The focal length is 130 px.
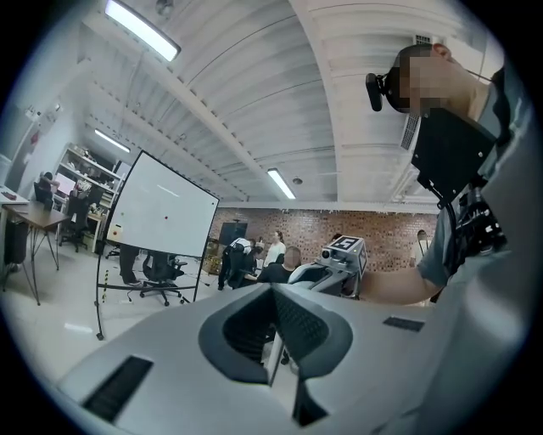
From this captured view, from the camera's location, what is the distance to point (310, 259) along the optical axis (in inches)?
128.15

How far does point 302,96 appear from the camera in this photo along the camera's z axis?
1322mm

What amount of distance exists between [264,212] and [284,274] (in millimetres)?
3116

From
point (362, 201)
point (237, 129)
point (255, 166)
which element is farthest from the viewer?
point (362, 201)

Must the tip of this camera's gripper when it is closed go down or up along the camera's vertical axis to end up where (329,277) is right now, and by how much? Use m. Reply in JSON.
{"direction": "down", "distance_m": 0.065}

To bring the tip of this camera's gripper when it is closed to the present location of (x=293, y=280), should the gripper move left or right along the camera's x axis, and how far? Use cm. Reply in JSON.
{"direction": "right", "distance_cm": 3.4}

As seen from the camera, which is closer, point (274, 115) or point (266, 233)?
point (274, 115)

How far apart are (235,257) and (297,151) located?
245.5cm

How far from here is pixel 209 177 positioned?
3762 mm

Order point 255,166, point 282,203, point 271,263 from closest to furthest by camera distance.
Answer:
point 271,263
point 255,166
point 282,203

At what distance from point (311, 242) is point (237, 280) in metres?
2.160

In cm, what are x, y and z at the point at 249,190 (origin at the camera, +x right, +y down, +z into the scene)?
(-80.0, -82.1, 458.0)

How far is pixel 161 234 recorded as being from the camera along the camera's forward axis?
1164 millimetres

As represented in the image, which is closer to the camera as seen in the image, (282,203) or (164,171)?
(164,171)

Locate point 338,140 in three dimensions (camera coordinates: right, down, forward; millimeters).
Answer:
(994, -1092, 1654)

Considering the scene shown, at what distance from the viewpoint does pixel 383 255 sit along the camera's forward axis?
8.269 feet

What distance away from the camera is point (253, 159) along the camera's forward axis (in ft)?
9.245

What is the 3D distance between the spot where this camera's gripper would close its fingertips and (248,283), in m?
2.498

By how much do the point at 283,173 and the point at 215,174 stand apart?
2171 millimetres

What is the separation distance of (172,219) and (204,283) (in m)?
2.269

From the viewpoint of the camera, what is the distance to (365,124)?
4.683ft

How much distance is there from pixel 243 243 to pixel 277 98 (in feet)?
9.461

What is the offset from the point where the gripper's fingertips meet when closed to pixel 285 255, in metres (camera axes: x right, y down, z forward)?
(0.174, 0.510, 1.555)

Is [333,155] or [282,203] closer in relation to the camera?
[333,155]

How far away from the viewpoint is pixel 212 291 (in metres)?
2.423

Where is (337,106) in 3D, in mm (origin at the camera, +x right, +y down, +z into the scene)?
(885, -1446, 1329)

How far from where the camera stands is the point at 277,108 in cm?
156.9
